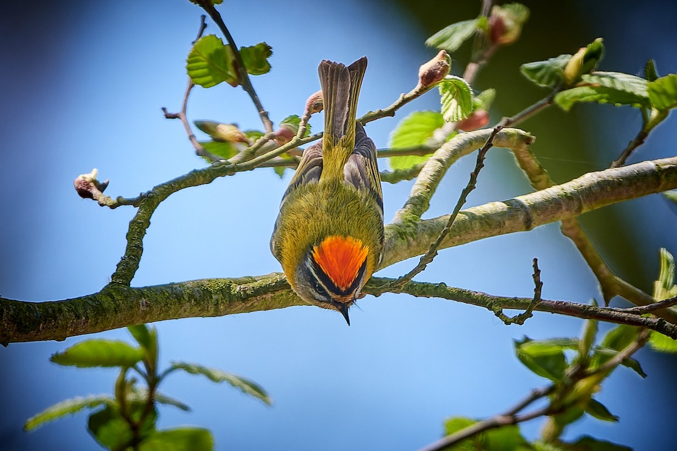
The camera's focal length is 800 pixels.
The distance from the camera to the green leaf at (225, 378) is 22.1 cm.
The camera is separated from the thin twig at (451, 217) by 20.9 cm.
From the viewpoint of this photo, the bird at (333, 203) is 27.1 cm away.
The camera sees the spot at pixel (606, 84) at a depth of 25.6 cm.
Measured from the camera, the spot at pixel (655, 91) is 25.3 cm away.
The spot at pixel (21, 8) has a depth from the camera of 31.6 cm.
